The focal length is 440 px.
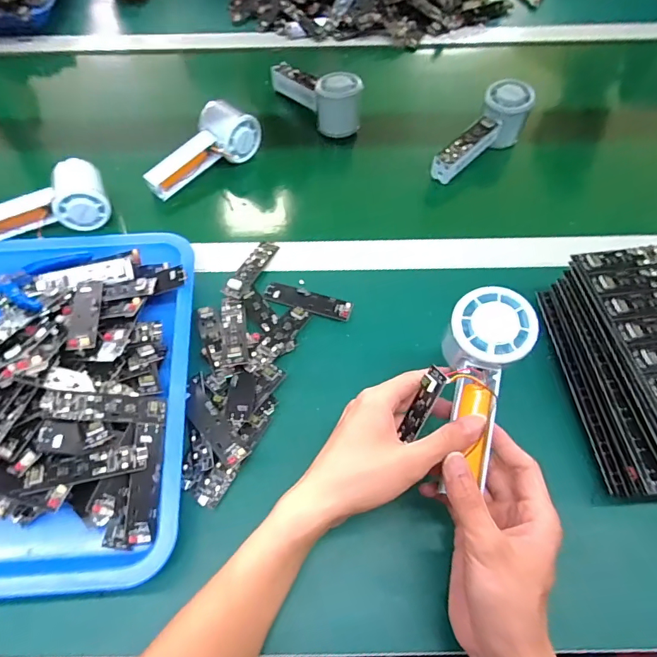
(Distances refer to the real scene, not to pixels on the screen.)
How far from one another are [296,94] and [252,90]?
1.335ft

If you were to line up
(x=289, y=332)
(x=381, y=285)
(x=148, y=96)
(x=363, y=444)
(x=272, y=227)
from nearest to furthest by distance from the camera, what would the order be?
(x=363, y=444) < (x=289, y=332) < (x=381, y=285) < (x=148, y=96) < (x=272, y=227)

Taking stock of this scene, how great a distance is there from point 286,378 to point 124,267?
0.20 metres

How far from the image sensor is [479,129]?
572 millimetres

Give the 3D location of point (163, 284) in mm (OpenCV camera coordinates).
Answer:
(-165, -42, 435)

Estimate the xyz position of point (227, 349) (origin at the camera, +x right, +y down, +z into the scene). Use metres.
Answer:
(-0.095, 0.021, 0.404)

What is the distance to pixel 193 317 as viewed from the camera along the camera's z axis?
42.8 centimetres

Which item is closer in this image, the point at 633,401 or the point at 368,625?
the point at 368,625

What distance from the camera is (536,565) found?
273mm

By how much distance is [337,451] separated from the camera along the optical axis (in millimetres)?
293

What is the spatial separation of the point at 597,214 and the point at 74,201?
1462mm

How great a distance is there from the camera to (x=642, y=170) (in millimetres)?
1290

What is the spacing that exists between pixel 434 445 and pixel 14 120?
94.5 cm

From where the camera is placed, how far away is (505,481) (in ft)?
1.08

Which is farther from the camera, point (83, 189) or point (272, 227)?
point (272, 227)

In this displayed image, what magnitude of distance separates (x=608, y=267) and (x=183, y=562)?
0.45 metres

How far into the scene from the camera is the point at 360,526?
0.35 meters

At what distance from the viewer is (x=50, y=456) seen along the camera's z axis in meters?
0.33

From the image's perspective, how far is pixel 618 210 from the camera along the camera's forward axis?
4.568ft

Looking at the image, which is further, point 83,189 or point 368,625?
point 83,189

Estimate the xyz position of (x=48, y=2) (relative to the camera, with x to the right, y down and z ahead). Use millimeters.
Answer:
(-458, -529, 722)

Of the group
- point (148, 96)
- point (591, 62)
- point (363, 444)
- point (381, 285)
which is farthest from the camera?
point (591, 62)

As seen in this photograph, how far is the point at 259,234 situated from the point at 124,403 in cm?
77.8
